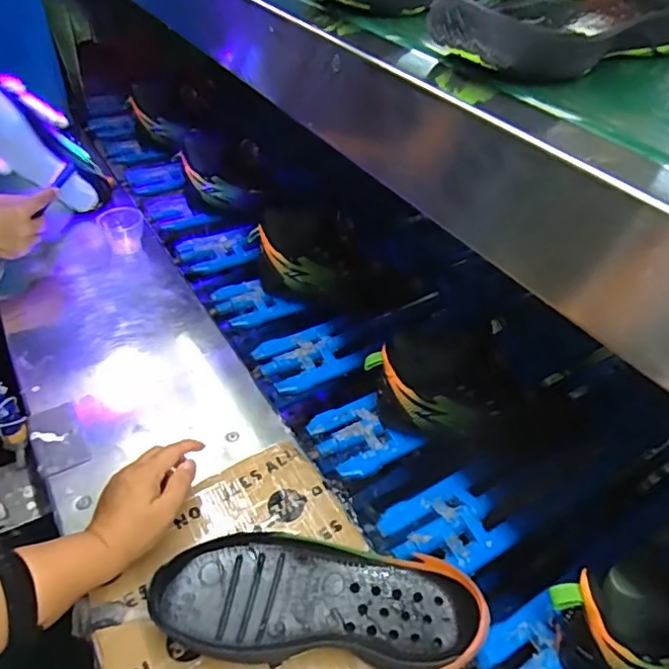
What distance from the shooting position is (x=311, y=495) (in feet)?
1.830

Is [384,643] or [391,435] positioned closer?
[384,643]

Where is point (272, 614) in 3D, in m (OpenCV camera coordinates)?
(-0.050, 0.225, 0.465)

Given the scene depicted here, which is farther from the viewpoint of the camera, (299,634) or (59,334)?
(59,334)

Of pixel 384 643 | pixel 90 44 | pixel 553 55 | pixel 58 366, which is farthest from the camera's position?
pixel 90 44

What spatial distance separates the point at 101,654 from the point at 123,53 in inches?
45.68

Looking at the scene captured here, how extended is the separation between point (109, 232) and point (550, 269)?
24.16 inches

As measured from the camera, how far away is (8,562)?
1.335 feet

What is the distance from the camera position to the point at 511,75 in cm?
34.0

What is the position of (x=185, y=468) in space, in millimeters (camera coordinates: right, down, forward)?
(-138, 123, 530)

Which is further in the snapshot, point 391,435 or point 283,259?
point 283,259

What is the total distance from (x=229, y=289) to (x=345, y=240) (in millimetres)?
193

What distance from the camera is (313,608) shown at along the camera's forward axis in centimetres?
46.8

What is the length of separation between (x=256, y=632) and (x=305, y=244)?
1.590 ft

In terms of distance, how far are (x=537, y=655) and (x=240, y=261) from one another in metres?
0.661

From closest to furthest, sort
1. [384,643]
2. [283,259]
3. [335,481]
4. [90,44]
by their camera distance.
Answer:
[384,643] → [335,481] → [283,259] → [90,44]

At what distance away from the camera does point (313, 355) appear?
753mm

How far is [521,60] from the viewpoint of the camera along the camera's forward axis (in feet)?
1.082

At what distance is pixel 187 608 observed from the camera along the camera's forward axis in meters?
0.458

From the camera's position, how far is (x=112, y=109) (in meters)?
1.311

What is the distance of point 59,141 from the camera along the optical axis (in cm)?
84.1

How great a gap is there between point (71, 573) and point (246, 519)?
0.505 feet

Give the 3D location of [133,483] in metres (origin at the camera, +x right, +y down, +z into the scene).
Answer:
(-0.174, 0.128, 0.494)
